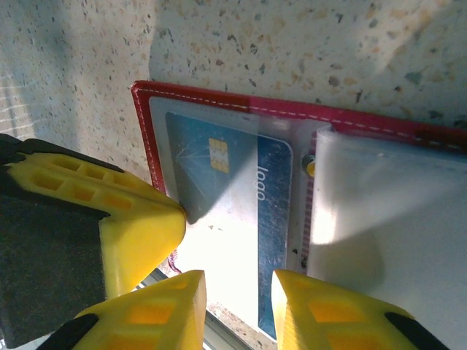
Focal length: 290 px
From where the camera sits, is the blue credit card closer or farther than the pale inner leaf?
farther
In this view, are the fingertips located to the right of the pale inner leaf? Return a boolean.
false
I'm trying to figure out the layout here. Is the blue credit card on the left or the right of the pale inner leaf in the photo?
left
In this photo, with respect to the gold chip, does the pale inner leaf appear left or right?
right
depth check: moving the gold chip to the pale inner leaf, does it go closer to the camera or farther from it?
closer
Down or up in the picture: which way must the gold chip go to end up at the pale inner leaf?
down
